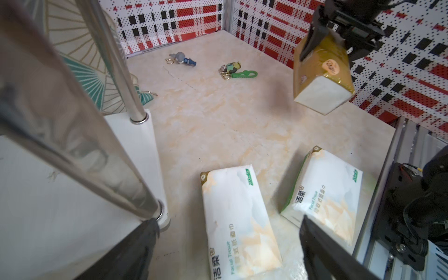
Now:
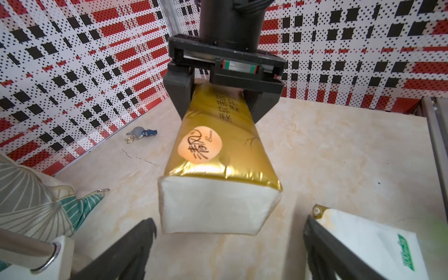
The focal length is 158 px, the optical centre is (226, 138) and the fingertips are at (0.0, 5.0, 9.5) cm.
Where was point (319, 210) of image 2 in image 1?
[317, 148]
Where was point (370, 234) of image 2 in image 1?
[341, 165]
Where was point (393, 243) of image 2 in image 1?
[351, 171]
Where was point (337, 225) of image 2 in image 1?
[325, 156]
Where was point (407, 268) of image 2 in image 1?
[353, 180]
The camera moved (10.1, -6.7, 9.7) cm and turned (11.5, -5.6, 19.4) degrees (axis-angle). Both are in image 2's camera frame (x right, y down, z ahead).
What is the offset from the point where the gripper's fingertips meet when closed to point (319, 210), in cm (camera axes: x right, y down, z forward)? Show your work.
Same point in image 1: (317, 148)
Lens distortion: small
Without the rotation = (317, 148) rotated by (-11.5, 5.6, -19.4) degrees = (344, 145)
Shift in y = 145 - 210 = -65 px
Pixels from centre = 145 - 138 = 7 px
Depth = (focal length * move down - pixels from centre * move ahead) / shift = (158 * (-6.7) - 7 * 9.7) / (-65) = (-1058.6 - 67.9) / (-65) = -1126.5 / (-65) = 17.3 cm
Right of the camera ≈ 10.1 cm
Down from the camera ≈ 7.5 cm
Offset = (right, down, depth) - fingertips = (10.1, 7.5, 17.3) - (0.0, 5.0, 9.5) = (10.1, 2.5, 7.8) cm
Between the fingers? no
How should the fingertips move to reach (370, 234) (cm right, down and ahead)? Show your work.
Same point in image 1: (341, 165)
Lens distortion: small
Without the rotation = (341, 165) rotated by (-11.5, 5.6, -19.4) degrees = (379, 154)
Shift in y = 154 - 234 = -80 px
Pixels from centre = 154 - 138 = 16 px
Depth = (focal length * move down - pixels from centre * move ahead) / shift = (158 * (-6.7) - 16 * 9.7) / (-80) = (-1058.6 - 155.2) / (-80) = -1213.8 / (-80) = 15.2 cm
Right of the camera ≈ 13.9 cm
Down from the camera ≈ 8.7 cm
Offset = (right, down, depth) - fingertips = (13.9, 8.7, 15.2) - (0.0, 5.0, 9.5) = (13.9, 3.7, 5.7) cm
Between the fingers? no
